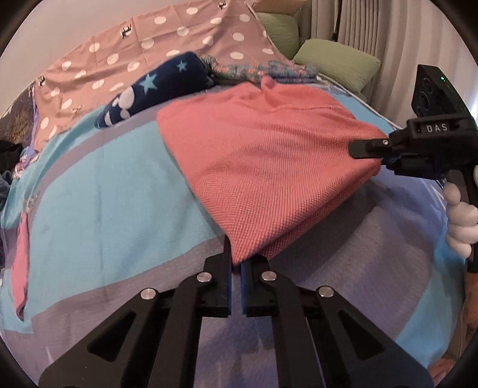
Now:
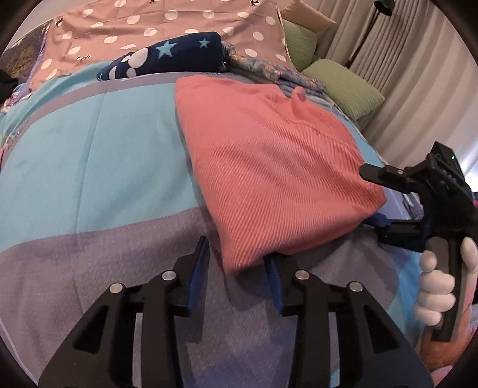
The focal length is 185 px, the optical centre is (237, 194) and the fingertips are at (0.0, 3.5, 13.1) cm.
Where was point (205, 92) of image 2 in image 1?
[183, 117]
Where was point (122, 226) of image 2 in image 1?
[141, 273]
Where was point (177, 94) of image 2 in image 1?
[160, 128]
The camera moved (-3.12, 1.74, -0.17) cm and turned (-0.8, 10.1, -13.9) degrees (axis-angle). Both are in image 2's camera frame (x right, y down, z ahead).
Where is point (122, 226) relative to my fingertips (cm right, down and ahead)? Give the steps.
In image 1: (141, 273)
Lens distortion: too large to triangulate
Estimated depth ≈ 11.3 cm
Right of the camera ≈ -8.2 cm
Down from the camera ≈ 2.3 cm
Offset = (right, down, depth) - fingertips = (-8.2, 2.3, 11.3) - (0.0, 3.5, 13.1) = (-8.2, -1.2, -1.8) cm
Between the fingers? no
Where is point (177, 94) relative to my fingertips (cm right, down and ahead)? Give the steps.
In image 1: (160, 128)
Lens distortion: too large to triangulate
Estimated depth ≈ 19.6 cm
Right of the camera ≈ -7.4 cm
Down from the camera ≈ -12.4 cm
Offset = (right, down, depth) - fingertips = (-7.4, -12.4, 19.6) - (0.0, 3.5, 13.1) = (-7.4, -15.9, 6.5) cm
Between the fingers? no
